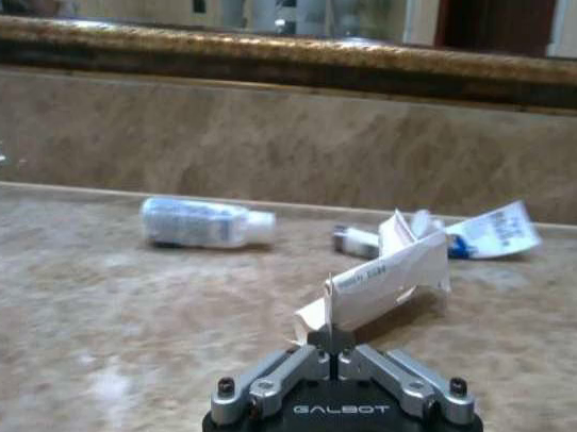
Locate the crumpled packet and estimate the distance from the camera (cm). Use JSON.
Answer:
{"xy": [384, 272], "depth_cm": 25.8}

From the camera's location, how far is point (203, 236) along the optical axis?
371mm

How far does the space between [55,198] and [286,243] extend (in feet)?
1.093

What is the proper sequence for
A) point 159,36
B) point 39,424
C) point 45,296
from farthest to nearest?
point 159,36
point 45,296
point 39,424

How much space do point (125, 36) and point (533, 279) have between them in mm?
546

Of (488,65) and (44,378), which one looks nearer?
(44,378)

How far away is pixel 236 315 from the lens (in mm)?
283

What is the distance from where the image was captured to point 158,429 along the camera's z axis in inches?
7.48

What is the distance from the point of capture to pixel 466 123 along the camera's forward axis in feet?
1.578

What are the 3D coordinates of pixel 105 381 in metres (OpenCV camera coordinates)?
(-0.112, 0.077, 0.219)

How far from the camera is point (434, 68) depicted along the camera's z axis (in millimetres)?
458

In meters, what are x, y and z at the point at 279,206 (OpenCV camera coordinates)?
(-0.012, -0.010, 0.514)

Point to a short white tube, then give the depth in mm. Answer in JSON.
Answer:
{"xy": [204, 222], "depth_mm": 368}

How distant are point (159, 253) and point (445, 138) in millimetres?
397

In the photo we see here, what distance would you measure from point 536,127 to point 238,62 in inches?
16.81

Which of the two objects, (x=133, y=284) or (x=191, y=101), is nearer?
(x=133, y=284)

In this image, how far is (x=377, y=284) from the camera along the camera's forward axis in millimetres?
255

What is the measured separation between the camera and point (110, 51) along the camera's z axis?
48.6 centimetres

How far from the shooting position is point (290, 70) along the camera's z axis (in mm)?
480
